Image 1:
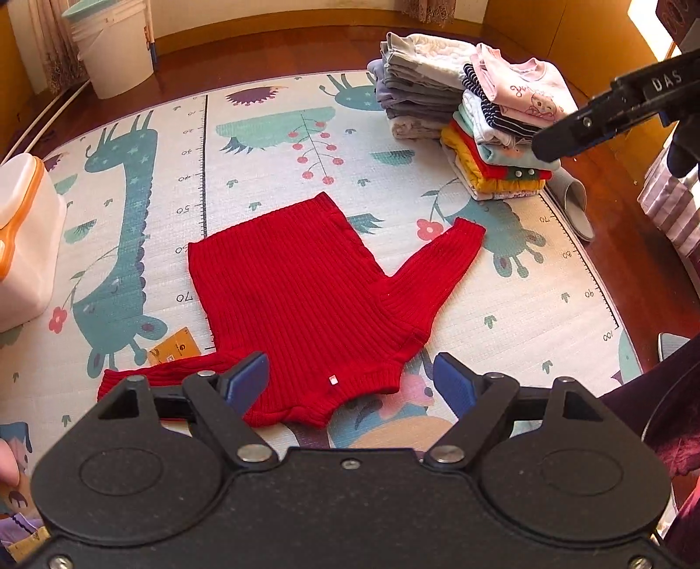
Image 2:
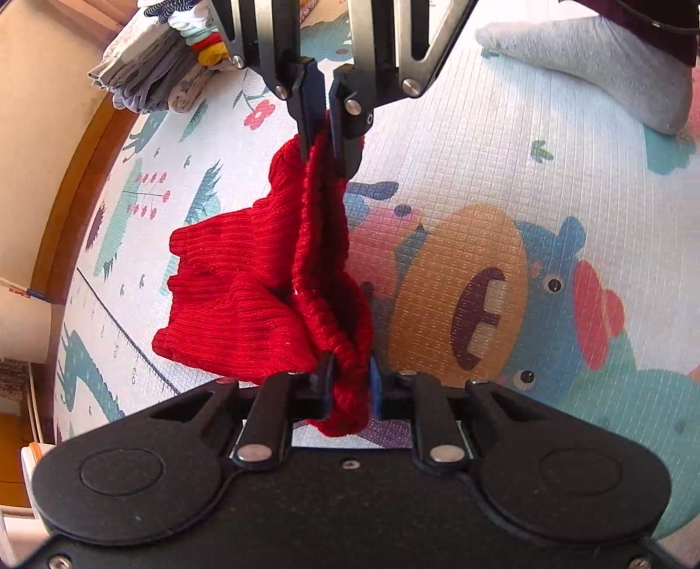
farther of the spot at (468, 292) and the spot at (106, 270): The spot at (106, 270)
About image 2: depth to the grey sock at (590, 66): 18.1 centimeters
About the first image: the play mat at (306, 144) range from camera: 69.9 centimeters
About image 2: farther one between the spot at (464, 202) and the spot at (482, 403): The spot at (464, 202)
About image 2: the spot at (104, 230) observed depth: 64.3 centimeters
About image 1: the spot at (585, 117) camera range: 12.4 centimeters
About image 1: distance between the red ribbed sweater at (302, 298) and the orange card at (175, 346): 21.8 centimeters
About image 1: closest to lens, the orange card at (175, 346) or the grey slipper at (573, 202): The orange card
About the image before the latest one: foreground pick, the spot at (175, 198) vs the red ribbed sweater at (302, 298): The red ribbed sweater at (302, 298)
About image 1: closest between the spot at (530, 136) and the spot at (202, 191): The spot at (530, 136)
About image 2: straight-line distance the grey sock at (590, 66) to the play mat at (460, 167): 17.1 centimeters
